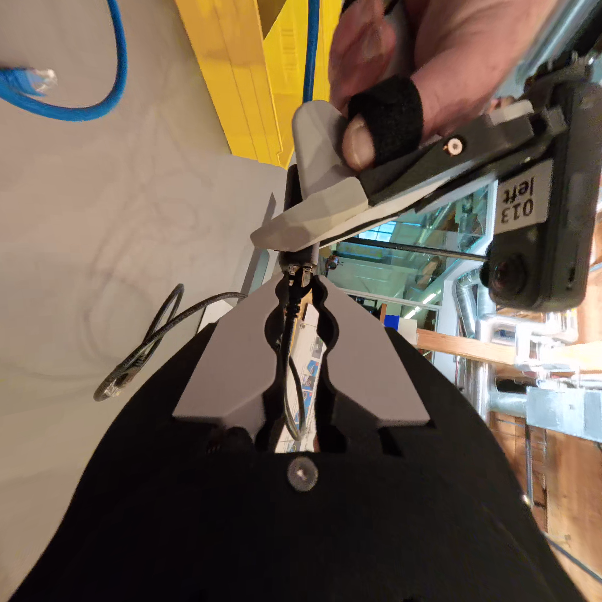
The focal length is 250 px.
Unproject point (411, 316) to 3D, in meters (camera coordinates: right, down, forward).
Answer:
(2.108, 0.302, 4.818)

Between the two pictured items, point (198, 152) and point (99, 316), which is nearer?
point (99, 316)

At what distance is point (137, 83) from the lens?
259 mm

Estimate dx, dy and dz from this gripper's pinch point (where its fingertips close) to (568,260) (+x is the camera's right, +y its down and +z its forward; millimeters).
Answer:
(132, -5, -27)

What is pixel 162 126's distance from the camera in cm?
29.6

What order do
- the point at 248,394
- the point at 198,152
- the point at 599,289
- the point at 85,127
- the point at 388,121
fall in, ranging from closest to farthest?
1. the point at 248,394
2. the point at 388,121
3. the point at 85,127
4. the point at 198,152
5. the point at 599,289

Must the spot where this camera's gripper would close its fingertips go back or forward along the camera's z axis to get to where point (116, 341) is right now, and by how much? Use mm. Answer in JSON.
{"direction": "forward", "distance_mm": 140}

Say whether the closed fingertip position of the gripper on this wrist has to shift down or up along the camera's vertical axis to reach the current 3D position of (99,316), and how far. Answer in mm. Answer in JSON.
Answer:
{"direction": "down", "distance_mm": 31}

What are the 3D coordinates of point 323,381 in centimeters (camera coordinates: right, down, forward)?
(0.7, 2.4, 7.4)

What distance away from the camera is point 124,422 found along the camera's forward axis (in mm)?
62

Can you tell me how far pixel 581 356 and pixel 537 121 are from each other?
3022 millimetres

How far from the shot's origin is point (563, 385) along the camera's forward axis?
6.851ft

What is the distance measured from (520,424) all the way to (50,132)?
4552mm

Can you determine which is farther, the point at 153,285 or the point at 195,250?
the point at 195,250

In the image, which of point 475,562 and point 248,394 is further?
point 248,394

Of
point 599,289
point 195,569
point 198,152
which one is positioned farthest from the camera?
point 599,289

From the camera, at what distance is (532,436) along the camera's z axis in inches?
120.50

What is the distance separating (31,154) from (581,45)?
18.070 feet

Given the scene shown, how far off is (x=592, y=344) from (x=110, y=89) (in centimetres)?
312.3

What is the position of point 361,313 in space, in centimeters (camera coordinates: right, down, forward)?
(2.4, 0.5, 10.1)

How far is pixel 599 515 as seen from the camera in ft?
7.09

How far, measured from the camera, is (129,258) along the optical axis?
28.8cm

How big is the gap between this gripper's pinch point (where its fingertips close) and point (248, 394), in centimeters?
9.4

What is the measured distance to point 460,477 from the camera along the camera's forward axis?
5.3 centimetres

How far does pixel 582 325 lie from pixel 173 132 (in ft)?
12.32

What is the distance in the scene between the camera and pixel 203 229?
41.0 cm

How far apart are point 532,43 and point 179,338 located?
5877 millimetres
